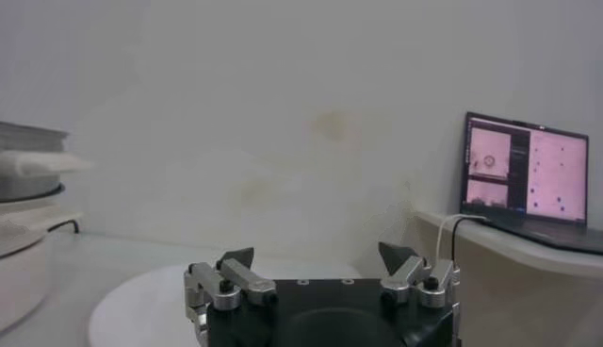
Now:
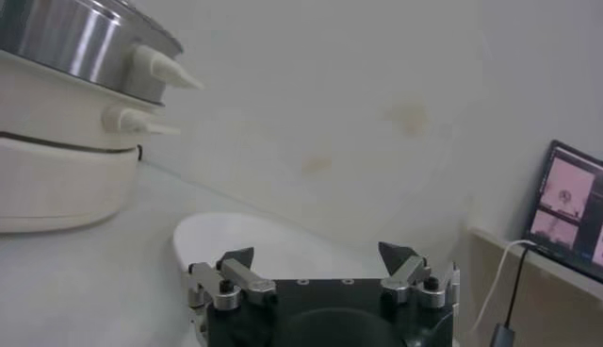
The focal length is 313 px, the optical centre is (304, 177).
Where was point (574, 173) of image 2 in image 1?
[492, 138]
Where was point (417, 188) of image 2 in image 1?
[355, 187]
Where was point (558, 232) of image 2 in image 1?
[491, 195]
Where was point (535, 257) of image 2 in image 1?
[466, 230]
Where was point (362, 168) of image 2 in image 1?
[298, 183]
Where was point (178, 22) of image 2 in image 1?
[82, 88]
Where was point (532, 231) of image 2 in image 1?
[468, 200]
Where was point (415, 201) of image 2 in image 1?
[356, 200]
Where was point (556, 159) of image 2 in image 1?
[473, 129]
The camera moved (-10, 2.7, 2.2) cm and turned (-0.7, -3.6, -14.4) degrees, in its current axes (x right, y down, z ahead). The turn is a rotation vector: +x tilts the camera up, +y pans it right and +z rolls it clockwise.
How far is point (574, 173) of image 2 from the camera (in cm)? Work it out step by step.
In image 1: (492, 138)
Lens distortion: small
Corrected for the turn = (492, 138) rotated by (0.7, 3.6, 14.4) degrees = (524, 185)
Parallax in x = 524 - 574 = -50 px
Pixels from centre = 524 - 304 = 220 px
Depth = (focal length * move right - pixels from centre * move ahead) / parallax = (313 * (-10) - 220 * 2.2) / (-50) = (-3130 - 484) / (-50) = -3614 / (-50) = 72.3 cm
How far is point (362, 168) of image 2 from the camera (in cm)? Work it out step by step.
In image 1: (298, 183)
Lens distortion: small
Corrected for the turn = (298, 183) rotated by (0.7, 3.6, 14.4) degrees = (317, 180)
Parallax in x = 317 - 362 = -45 px
Pixels from centre = 317 - 304 = 13 px
Depth = (focal length * move right - pixels from centre * move ahead) / parallax = (313 * (-10) - 13 * 2.2) / (-45) = (-3130 - 28.6) / (-45) = -3158.6 / (-45) = 70.2 cm
